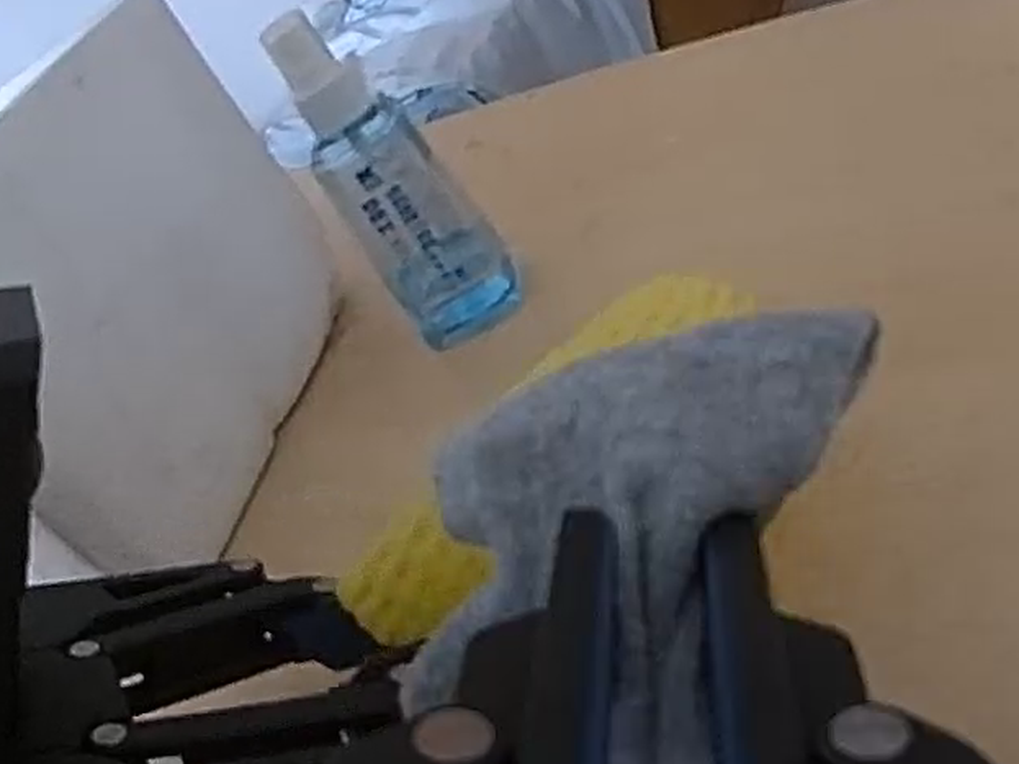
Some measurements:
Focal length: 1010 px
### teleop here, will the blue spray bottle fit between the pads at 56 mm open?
yes

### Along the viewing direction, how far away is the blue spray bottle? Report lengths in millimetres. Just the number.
333

